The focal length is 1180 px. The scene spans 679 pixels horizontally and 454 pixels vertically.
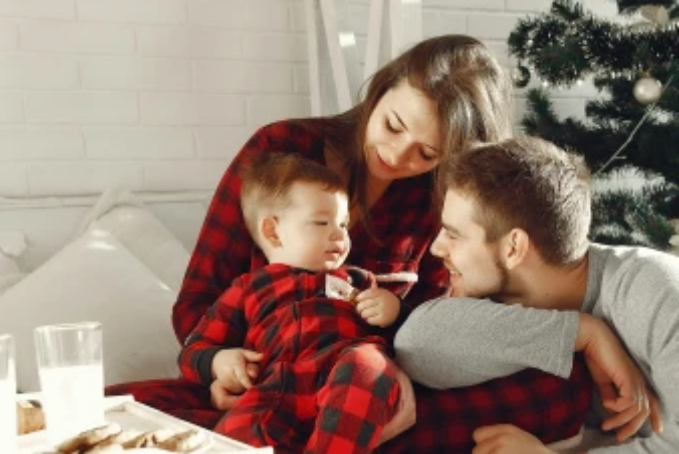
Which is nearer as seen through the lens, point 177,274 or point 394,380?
point 394,380

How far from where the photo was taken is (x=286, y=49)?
11.2 ft

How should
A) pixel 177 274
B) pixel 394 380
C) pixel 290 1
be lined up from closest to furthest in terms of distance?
pixel 394 380, pixel 177 274, pixel 290 1

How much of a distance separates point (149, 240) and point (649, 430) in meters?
1.49

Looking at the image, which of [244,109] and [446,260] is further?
[244,109]

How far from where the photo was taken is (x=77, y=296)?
2.57 metres

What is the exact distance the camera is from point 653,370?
174 centimetres

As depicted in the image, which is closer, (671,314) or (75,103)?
(671,314)

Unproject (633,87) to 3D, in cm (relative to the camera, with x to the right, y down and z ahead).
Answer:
(70, -33, 275)

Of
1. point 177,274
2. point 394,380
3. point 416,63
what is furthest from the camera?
point 177,274

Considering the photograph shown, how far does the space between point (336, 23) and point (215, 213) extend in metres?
1.10

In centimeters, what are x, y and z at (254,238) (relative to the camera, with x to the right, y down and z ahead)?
(-17, 2, 232)

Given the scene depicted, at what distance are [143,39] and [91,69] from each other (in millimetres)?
168

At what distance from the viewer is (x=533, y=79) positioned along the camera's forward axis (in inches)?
143

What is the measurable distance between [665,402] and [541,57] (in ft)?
4.45

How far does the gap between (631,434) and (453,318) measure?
0.33 m

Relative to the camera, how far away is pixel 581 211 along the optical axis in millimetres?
1841

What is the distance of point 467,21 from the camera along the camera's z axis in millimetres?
3630

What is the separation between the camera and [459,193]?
6.03 feet

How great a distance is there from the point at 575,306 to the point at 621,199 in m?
0.98

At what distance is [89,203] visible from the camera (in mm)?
3140

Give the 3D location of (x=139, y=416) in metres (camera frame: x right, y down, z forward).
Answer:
(-0.26, 0.25, 1.57)

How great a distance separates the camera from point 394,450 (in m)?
1.89
